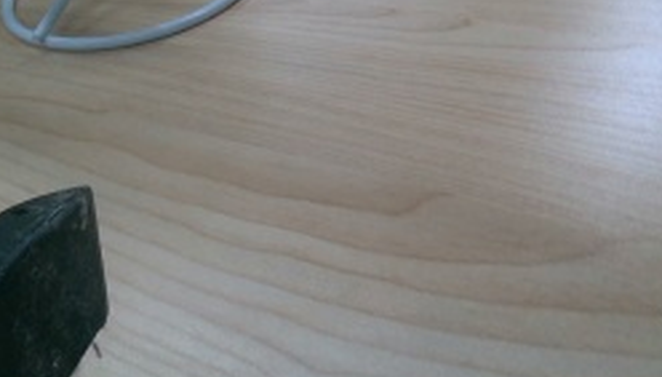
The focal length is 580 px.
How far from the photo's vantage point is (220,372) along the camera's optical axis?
0.490 feet

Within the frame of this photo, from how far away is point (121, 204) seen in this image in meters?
0.193

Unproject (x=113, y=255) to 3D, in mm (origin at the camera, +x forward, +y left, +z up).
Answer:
(179, 67, -20)

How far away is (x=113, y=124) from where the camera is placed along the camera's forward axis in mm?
222

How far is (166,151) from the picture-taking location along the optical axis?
208 millimetres

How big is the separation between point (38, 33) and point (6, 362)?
0.231m

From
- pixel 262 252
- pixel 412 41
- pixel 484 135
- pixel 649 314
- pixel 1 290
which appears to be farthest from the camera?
pixel 412 41

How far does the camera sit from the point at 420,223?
0.174 m

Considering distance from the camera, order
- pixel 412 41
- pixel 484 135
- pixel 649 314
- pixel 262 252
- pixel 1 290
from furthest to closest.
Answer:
pixel 412 41
pixel 484 135
pixel 262 252
pixel 649 314
pixel 1 290

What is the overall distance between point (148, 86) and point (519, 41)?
0.150 m

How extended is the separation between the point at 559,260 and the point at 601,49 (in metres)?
0.102

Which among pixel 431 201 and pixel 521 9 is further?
pixel 521 9

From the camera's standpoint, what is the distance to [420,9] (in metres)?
0.249

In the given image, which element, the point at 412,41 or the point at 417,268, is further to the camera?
the point at 412,41

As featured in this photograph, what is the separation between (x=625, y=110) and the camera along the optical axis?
19.5 centimetres

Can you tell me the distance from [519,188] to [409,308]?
0.054m

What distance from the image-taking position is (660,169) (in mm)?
176

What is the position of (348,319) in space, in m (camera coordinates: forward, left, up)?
(0.156, -0.005, -0.035)

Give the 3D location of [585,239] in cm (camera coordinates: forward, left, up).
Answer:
(16.3, -7.2, -1.4)

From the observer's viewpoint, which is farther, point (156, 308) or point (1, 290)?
point (156, 308)

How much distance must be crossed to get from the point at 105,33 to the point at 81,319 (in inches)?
8.45

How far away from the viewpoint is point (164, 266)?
0.572ft
